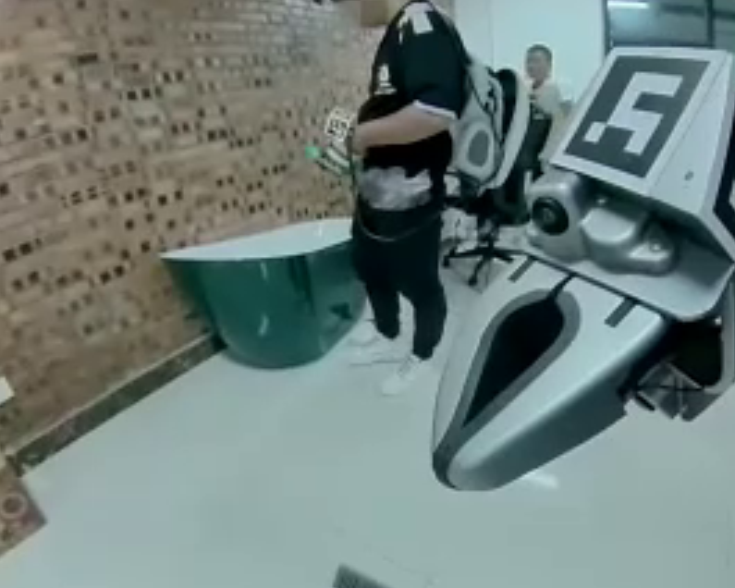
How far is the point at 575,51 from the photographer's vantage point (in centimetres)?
350.3

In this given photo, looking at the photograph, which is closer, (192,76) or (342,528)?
(342,528)

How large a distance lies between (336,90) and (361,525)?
253.5 centimetres

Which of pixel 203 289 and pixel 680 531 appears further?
pixel 203 289

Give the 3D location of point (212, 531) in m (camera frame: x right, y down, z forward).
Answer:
(-0.461, 0.699, 1.049)

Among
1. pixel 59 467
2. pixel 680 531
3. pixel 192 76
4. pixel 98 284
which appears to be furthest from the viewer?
pixel 192 76

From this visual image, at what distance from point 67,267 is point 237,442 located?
96.8 cm

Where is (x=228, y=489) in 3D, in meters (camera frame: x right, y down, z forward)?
(-0.455, 0.635, 1.214)

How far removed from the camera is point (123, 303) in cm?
163.7

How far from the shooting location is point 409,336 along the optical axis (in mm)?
2162

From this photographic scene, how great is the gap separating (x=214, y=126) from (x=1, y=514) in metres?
1.866

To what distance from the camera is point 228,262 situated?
1.505 m

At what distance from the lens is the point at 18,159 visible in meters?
1.214

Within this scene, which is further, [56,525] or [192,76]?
[192,76]

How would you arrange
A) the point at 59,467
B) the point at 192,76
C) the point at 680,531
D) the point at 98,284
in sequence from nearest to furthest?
1. the point at 680,531
2. the point at 59,467
3. the point at 98,284
4. the point at 192,76

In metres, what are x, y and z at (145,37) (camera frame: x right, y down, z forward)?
(-0.882, -1.137, 1.561)

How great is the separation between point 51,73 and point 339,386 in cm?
170.4

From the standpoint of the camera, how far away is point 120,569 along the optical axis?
0.895 metres

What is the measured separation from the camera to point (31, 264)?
4.241 feet

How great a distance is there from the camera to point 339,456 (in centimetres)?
135.8

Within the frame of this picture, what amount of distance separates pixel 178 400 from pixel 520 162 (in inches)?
92.10

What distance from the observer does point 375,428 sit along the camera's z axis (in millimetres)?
1496

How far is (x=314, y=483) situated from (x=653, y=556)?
1054 mm
